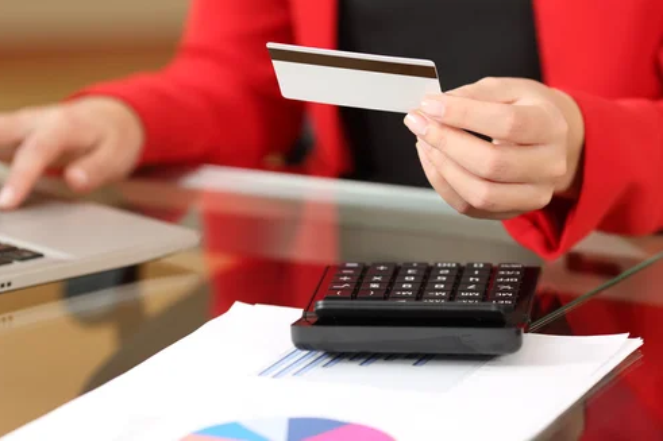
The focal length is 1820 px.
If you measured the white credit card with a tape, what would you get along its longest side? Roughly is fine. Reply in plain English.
Approximately 3 inches.

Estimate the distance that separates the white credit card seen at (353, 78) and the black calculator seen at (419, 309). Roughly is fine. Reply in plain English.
Somewhere around 5 inches.

